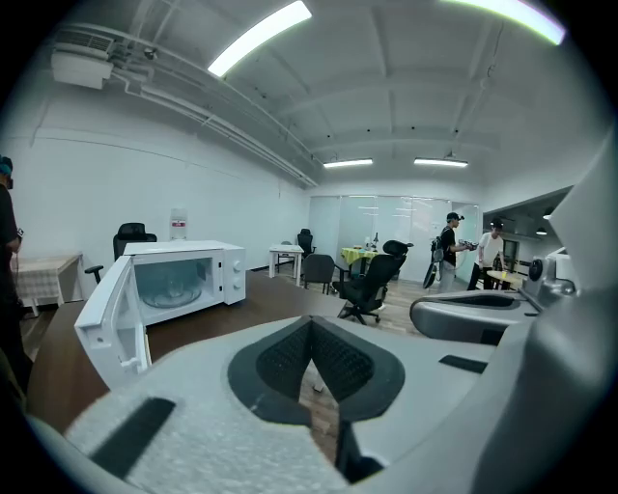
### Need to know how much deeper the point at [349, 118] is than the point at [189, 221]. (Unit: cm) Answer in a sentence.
I'd say 59 centimetres.

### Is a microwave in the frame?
yes

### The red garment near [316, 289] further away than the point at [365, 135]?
I can't answer that: there isn't a red garment in the photo.

